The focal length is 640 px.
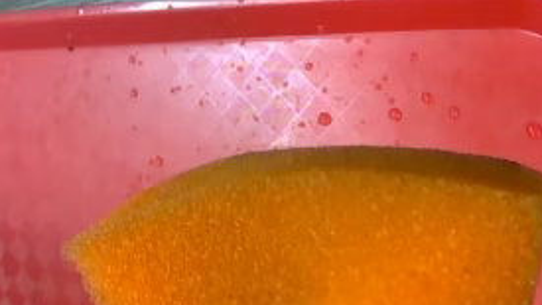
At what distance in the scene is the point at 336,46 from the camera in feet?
0.780

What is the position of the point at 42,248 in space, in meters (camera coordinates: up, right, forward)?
(-0.049, -0.113, 0.334)

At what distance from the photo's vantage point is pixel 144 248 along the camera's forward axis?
83 millimetres

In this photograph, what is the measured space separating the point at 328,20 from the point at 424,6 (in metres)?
0.037

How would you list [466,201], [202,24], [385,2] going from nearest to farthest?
[466,201], [385,2], [202,24]

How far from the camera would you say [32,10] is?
0.297m

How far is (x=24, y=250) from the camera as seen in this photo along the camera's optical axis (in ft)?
1.122

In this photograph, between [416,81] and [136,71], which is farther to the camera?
[136,71]

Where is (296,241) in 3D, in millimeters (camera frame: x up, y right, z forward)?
(-11, 3, 76)

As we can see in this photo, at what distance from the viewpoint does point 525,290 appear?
7.0 cm

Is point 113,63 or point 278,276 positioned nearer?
point 278,276

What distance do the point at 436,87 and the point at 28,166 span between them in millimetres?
209

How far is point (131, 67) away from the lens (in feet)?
0.948

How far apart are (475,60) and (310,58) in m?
0.062

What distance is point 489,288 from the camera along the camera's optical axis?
70mm

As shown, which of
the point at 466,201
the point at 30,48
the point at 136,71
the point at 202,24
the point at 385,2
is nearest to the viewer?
the point at 466,201

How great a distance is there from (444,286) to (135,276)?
3.9 cm

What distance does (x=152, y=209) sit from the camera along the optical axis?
8.4cm

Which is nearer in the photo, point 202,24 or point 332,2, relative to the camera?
point 332,2

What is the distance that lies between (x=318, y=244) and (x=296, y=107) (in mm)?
177

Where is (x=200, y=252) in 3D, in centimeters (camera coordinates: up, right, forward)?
(-1.3, -0.9, 8.0)

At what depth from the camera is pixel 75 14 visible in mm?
282

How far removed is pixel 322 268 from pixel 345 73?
0.169 m
